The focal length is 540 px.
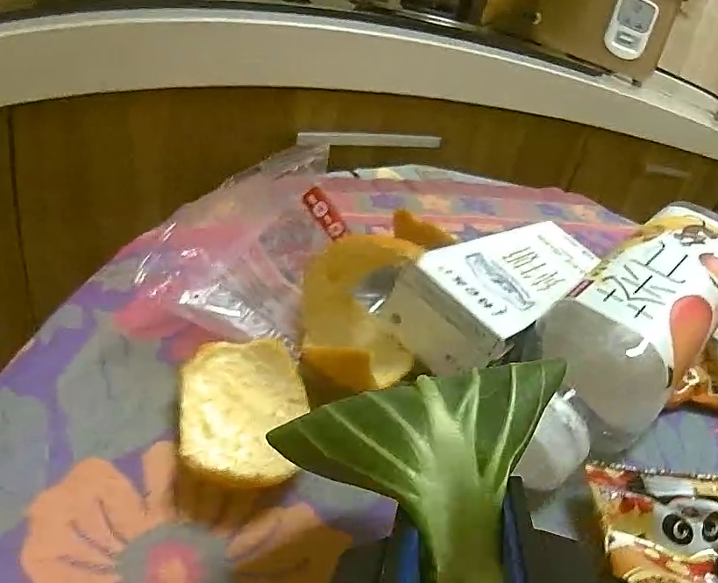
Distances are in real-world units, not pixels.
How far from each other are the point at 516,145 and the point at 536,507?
44.7 centimetres

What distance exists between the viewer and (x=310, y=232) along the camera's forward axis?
0.25 m

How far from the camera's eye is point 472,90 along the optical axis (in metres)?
0.47

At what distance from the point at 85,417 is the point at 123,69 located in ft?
0.81

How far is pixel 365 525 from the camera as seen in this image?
0.17 meters

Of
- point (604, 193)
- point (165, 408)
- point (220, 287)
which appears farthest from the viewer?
point (604, 193)

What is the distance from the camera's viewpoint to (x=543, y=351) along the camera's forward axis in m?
0.20

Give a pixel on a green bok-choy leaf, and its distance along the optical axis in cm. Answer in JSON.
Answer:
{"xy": [437, 436], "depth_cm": 10.9}

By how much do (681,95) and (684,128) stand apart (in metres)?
0.55

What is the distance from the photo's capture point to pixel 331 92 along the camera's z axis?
0.42 meters

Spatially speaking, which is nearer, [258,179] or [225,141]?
[258,179]

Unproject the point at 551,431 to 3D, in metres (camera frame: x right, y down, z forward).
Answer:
(0.067, 0.049, 0.175)

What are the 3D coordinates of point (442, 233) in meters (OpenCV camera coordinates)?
(0.040, -0.029, 0.263)

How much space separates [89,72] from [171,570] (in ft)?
1.04

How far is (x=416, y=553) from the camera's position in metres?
0.09

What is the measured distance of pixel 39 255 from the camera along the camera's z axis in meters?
0.38

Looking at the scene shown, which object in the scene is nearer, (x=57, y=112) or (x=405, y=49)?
(x=57, y=112)

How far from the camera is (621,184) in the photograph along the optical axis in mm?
672
